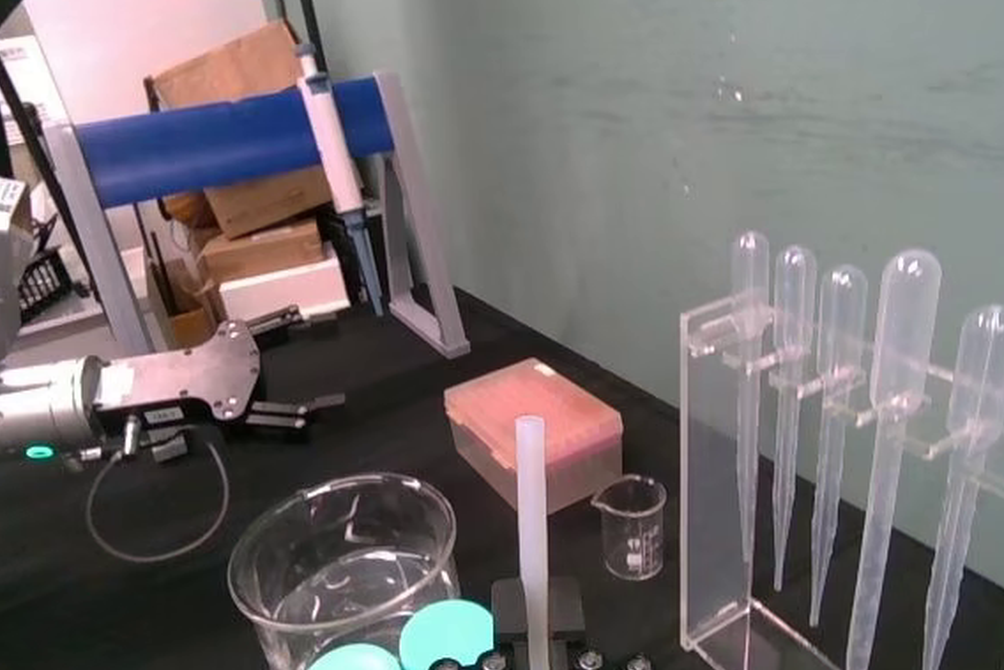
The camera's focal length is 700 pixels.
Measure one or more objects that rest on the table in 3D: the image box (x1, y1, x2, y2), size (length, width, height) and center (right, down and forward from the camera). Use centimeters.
1. small glass beaker: [590, 476, 666, 582]; [4.1, 4.0, 4.6]; [7.8, 11.4, 41.1] cm

